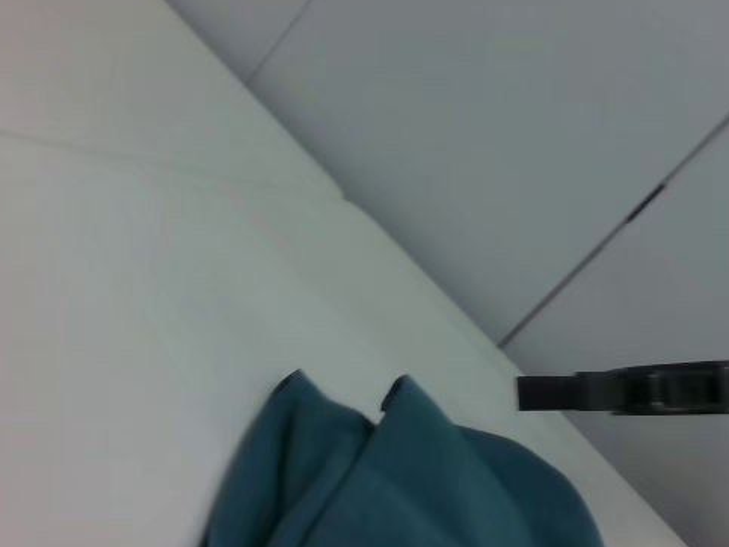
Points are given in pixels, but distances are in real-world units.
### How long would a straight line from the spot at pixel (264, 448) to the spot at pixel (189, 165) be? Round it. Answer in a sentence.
I get 29 cm.

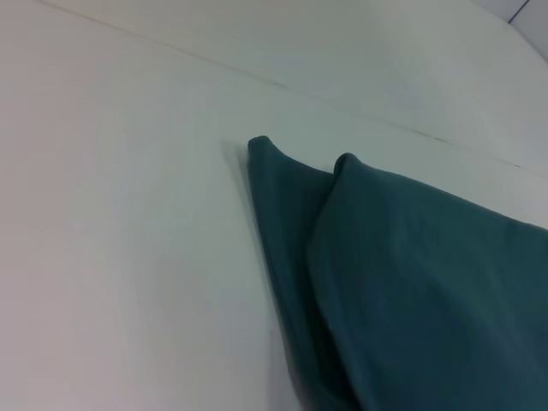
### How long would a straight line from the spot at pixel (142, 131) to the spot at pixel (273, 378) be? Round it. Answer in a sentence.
I get 14 cm.

